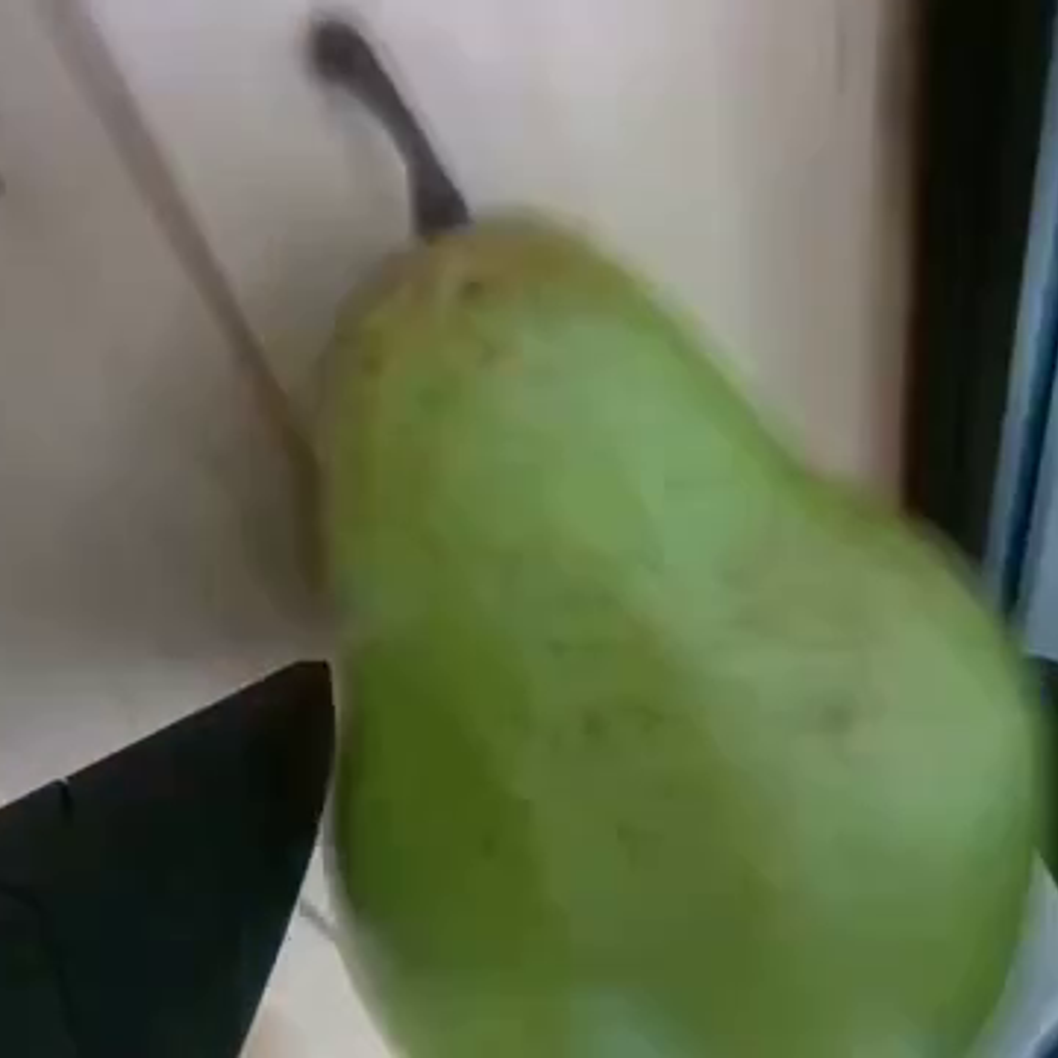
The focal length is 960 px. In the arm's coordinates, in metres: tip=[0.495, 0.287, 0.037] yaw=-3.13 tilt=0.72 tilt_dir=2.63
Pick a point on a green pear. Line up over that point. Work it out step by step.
Green pear: pixel (656, 706)
Where the gripper would land: (666, 703)
Error right in the image ≈ -0.017 m
Error up in the image ≈ 0.025 m
Image right, in the arm's axes = (cos(yaw), sin(yaw)) = (cos(-3.13), sin(-3.13)) = (-1.000, -0.012)
Image up, in the arm's axes = (-sin(yaw), cos(yaw)) = (0.012, -1.000)
Move = error right * image right + error up * image up = -0.017 * (-1.000, -0.012) + 0.025 * (0.012, -1.000) = (0.017, -0.025) m
Goal = tip + move = (0.495, 0.287) + (0.017, -0.025) = (0.512, 0.262) m
Length of the move = sqrt(0.017^2 + (-0.025)^2) = 0.030 m
Lined up already (within 0.02 m)? 0.030 >= 0.02, so no
